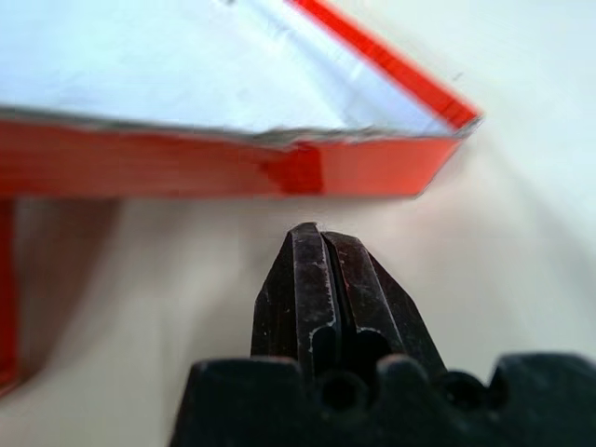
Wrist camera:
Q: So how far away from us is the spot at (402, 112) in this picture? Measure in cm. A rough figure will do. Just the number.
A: 12
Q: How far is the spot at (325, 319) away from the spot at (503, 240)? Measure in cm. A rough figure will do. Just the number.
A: 7
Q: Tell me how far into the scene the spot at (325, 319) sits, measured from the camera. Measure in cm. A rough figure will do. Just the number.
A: 6
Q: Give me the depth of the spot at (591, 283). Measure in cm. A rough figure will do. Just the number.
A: 10
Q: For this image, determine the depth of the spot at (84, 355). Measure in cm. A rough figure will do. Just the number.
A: 9
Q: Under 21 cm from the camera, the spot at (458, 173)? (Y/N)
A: Y
